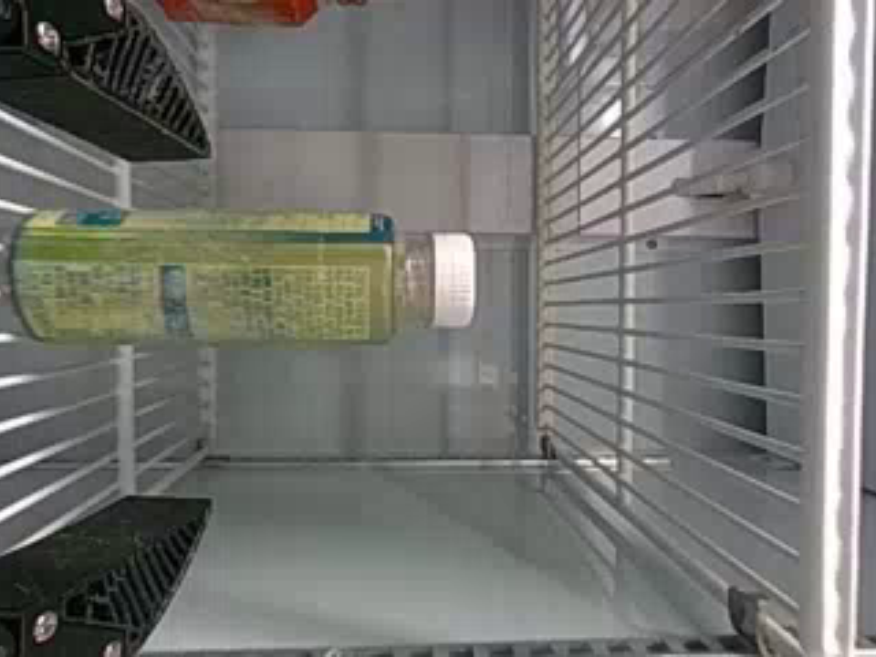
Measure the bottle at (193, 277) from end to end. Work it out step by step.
True size ≈ 17.6 cm
Endpoints: (9, 277), (474, 277)
Size in pixels = 474 - 9 = 465 px
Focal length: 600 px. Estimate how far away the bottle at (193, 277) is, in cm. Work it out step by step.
Depth = focal length × true size / size in pixels = 600 × 17.6 / 465 = 22.7 cm
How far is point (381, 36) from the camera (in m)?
0.503
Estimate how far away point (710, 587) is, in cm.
24.4
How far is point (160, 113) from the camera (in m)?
0.149
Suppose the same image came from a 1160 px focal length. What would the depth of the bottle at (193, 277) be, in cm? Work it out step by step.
Depth = focal length × true size / size in pixels = 1160 × 17.6 / 465 = 43.9 cm
